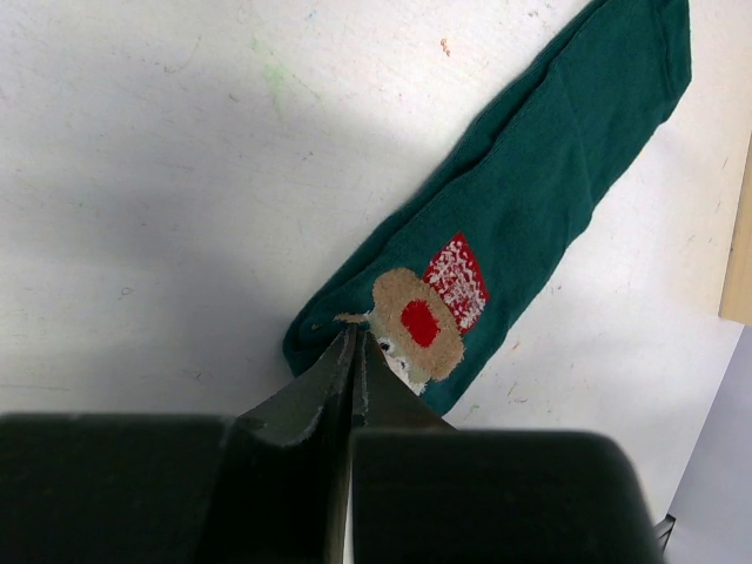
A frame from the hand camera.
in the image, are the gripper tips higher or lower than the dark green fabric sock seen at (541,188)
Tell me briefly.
The gripper tips are lower in the image.

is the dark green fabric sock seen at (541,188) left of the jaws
No

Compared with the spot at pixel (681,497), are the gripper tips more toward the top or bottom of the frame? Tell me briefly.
The gripper tips are closer to the top edge than the spot at pixel (681,497).

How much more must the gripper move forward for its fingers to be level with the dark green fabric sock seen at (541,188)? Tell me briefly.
Roughly 7.4 centimeters ahead of the tips.

